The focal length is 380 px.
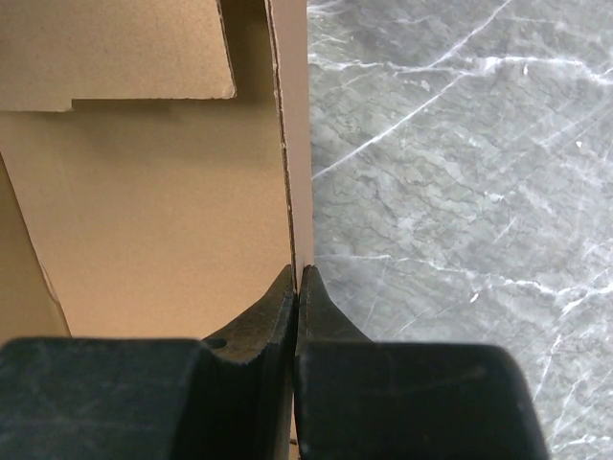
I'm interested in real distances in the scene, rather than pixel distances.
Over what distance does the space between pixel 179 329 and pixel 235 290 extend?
51 mm

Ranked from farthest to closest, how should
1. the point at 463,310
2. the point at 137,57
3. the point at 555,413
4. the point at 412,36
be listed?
the point at 555,413
the point at 463,310
the point at 412,36
the point at 137,57

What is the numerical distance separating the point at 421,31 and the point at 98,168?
0.243 m

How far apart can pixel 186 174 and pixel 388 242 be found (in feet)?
0.552

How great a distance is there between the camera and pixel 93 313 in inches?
9.37

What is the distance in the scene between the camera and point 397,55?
0.281 meters

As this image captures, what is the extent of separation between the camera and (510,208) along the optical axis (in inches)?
12.09

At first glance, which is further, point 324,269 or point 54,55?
point 324,269

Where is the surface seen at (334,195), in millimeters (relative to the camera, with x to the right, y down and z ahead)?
(16, -25, 287)

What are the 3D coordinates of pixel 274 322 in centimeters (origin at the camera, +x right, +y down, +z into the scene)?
(-0.9, 2.2, 8.9)

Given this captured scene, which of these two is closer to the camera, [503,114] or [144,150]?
[144,150]

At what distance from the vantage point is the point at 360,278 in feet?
0.976

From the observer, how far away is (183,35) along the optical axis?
9.3 centimetres

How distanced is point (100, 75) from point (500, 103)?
0.288 meters

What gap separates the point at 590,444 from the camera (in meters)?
0.344

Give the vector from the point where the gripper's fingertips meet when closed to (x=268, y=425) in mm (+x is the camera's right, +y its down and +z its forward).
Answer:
(-2, 16, -85)

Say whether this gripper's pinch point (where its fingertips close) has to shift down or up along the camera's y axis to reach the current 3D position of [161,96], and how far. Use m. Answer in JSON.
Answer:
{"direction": "up", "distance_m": 0.054}

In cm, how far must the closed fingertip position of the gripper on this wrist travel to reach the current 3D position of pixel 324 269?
14.5

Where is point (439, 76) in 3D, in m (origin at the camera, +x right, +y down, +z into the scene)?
(0.096, -0.116, 0.287)

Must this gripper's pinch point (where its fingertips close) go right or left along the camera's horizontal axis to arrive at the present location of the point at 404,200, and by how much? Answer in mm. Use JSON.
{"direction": "right", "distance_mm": 77}

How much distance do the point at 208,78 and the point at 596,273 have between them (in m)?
0.364

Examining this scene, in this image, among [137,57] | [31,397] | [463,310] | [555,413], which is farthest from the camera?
[555,413]

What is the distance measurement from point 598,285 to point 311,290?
0.329 meters

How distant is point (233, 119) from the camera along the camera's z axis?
0.175 m

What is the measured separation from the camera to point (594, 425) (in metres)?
0.342

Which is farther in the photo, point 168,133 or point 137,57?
point 168,133

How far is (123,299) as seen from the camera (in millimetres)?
228
